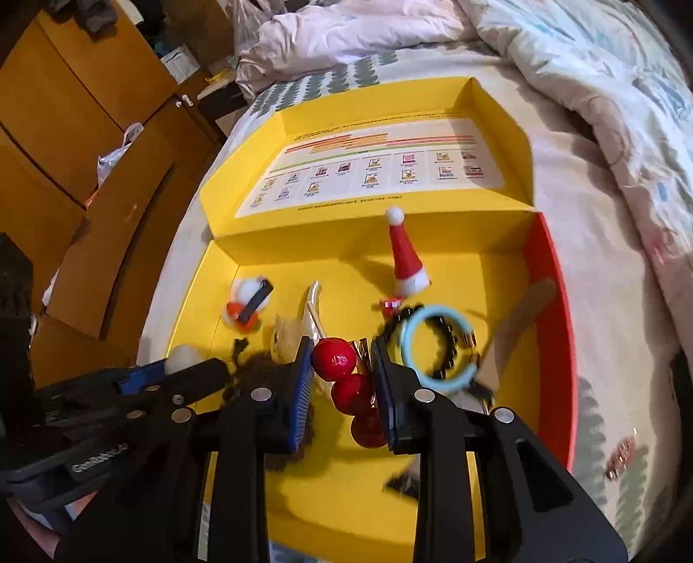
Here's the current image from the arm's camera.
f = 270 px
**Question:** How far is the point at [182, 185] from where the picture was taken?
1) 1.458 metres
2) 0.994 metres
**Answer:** 2) 0.994 metres

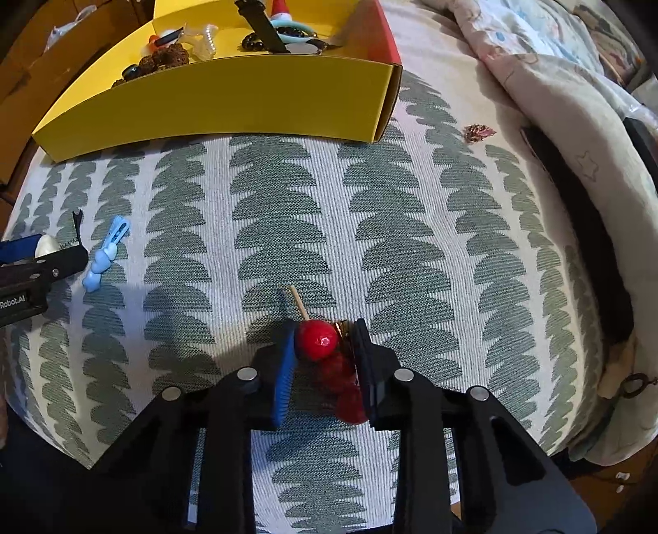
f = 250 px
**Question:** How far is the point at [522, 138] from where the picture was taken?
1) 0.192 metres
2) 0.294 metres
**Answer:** 1) 0.192 metres

